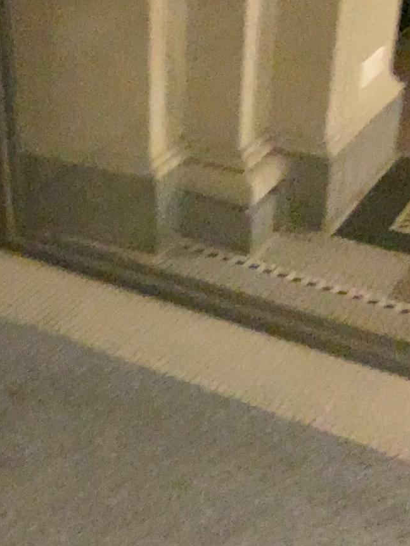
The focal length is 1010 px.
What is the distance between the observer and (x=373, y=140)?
3247mm

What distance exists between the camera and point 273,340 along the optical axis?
97.7 inches

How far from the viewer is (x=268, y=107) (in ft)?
9.09

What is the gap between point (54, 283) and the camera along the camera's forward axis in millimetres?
2673

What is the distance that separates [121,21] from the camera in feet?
8.42

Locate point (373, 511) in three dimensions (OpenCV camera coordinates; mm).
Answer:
(330, 468, 2001)

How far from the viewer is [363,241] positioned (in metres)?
2.94

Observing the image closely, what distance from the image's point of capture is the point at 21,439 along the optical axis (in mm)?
2138

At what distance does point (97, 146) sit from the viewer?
9.10 ft

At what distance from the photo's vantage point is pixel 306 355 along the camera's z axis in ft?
8.00
